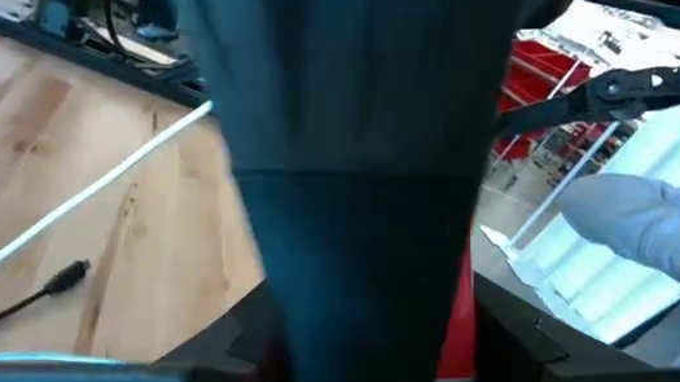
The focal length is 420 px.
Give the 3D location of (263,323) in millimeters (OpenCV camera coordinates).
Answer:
(-13, 22, 69)

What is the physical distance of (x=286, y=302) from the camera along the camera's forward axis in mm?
54

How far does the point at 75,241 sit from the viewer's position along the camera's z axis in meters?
0.305

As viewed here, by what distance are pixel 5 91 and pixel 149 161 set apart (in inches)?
5.89

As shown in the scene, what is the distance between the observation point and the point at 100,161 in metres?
0.394

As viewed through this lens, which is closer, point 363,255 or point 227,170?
point 363,255

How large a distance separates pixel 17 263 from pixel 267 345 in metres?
0.287

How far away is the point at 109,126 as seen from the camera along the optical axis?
45.1 cm

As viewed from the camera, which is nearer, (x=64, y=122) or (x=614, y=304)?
(x=64, y=122)

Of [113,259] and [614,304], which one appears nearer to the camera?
[113,259]

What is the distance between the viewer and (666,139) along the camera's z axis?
8.148 ft

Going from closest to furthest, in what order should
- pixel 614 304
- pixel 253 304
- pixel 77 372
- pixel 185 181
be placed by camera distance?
pixel 77 372, pixel 253 304, pixel 185 181, pixel 614 304

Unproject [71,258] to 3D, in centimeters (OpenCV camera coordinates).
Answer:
(-19.2, 4.8, 29.1)

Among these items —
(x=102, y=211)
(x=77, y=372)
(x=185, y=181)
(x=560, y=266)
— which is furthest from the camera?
(x=560, y=266)

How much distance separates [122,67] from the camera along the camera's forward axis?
1.781ft

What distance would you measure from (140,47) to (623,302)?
2.615 meters

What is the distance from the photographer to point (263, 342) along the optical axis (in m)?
0.063

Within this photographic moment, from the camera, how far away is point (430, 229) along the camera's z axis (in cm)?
4.9

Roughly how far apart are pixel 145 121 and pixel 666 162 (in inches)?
113.45

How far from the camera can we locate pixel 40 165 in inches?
13.73

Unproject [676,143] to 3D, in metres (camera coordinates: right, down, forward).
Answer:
(1.919, -0.272, 2.434)
